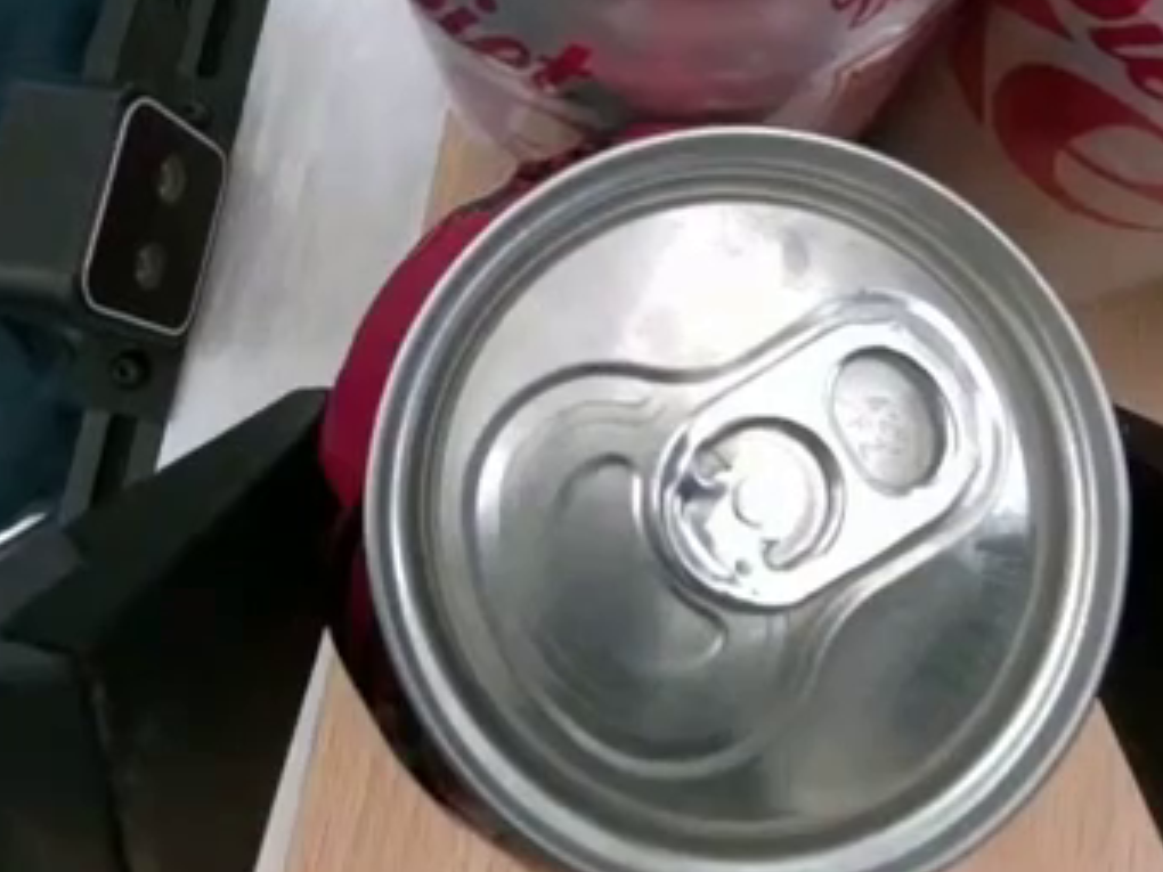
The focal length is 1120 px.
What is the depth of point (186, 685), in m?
0.067
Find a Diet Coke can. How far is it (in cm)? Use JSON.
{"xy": [723, 463], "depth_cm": 8.0}
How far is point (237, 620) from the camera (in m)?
0.074
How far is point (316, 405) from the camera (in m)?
0.102
